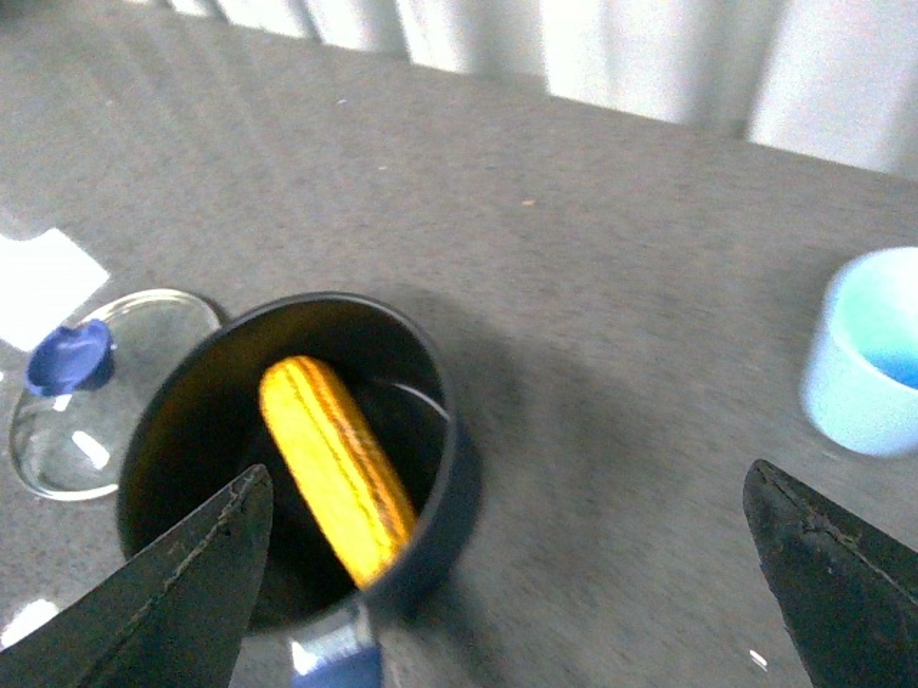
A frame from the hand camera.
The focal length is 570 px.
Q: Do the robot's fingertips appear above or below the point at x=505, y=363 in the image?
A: below
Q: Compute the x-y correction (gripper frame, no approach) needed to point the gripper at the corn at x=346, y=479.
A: 65 millimetres to the left, 130 millimetres down
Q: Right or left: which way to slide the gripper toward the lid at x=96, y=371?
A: left
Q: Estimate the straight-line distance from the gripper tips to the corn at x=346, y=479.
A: 201 millimetres
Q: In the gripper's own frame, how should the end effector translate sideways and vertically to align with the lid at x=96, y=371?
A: 243 millimetres to the left, 126 millimetres down
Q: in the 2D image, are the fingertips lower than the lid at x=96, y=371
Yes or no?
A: yes
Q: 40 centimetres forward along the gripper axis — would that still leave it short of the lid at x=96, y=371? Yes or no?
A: no
